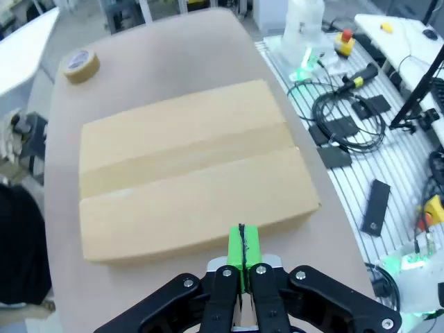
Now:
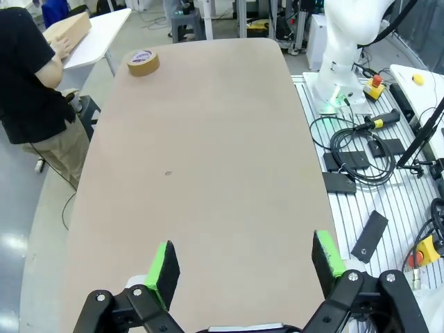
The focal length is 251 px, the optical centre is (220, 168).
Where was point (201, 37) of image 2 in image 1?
[139, 20]
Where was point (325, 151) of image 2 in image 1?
[309, 124]
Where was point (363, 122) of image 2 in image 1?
[341, 83]
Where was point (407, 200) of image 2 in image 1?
[404, 160]
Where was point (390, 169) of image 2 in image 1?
[382, 131]
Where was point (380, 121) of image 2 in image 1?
[360, 78]
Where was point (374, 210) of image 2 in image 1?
[374, 178]
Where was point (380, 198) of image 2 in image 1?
[377, 163]
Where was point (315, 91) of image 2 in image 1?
[282, 57]
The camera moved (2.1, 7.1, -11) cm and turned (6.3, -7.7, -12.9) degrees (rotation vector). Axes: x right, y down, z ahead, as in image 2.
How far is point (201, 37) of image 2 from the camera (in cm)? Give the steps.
Match in image 1: (139, 20)
Lens distortion: too large to triangulate
Estimated depth: about 234.6 cm
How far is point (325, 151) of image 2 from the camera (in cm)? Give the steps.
Match in image 1: (309, 124)
Lens distortion: too large to triangulate
Estimated depth: about 76.1 cm
